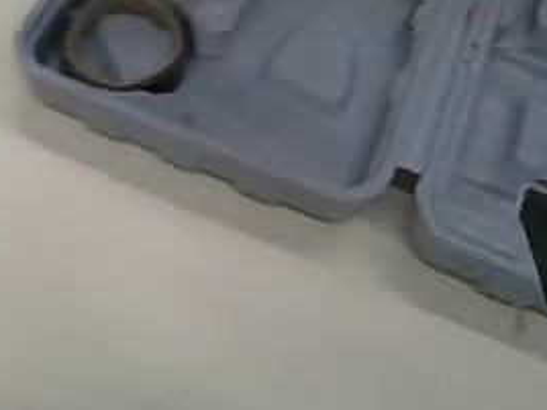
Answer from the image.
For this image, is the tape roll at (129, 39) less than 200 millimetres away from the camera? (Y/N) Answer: N
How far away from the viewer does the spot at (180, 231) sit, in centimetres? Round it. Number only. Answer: 23
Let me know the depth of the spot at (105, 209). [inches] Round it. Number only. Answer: 9
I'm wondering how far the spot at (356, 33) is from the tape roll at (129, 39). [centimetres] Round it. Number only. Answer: 7
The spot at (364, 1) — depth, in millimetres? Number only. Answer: 275
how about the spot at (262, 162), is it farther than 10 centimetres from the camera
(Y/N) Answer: Y
